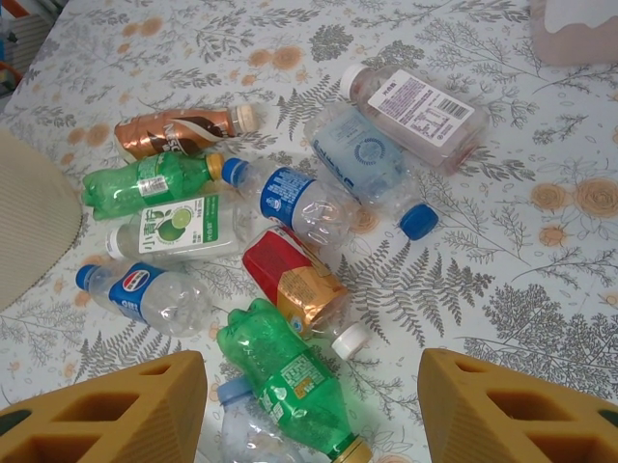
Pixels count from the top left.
Q1. Looking from the camera, where would a wedge on the blue cap located at x=419, y=221 stop it from drifting sideways into the green bottle located at x=296, y=390, right or left?
A1. left

Q2. Turn the picture a quarter turn counterclockwise: would the green bottle located at x=296, y=390 be below or above the blue cap located at x=419, y=221?
A2. below

